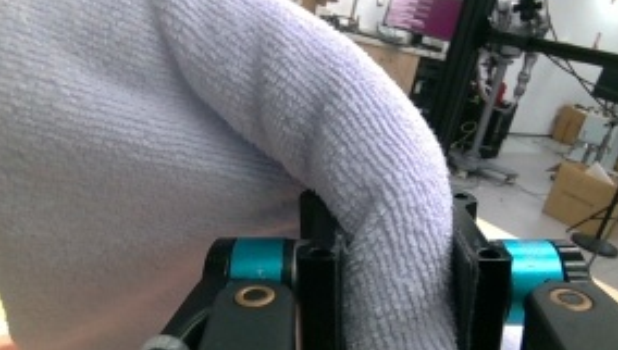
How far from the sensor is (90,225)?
4.17 inches

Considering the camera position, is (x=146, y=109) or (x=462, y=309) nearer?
(x=462, y=309)

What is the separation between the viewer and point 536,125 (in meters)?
4.721

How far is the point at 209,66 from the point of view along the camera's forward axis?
0.300 ft

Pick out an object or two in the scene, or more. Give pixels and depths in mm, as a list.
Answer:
- folded white towel [203,133]: 98 mm

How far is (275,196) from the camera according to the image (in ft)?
0.337

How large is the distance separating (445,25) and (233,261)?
13.129 ft

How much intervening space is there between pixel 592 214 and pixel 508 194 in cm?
62.4

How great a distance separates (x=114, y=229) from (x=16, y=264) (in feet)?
0.092

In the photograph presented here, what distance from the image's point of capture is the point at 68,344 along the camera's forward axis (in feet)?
0.451

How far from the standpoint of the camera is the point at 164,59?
99 millimetres

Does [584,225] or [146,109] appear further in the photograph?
[584,225]

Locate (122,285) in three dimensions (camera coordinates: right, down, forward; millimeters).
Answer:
(-46, 28, 119)

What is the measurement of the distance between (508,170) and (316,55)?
12.940 ft

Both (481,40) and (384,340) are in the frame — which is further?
(481,40)

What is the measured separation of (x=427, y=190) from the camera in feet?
0.274

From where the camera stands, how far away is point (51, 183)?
0.100 metres

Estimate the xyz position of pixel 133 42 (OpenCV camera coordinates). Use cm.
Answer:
(-3.3, -2.5, 9.4)
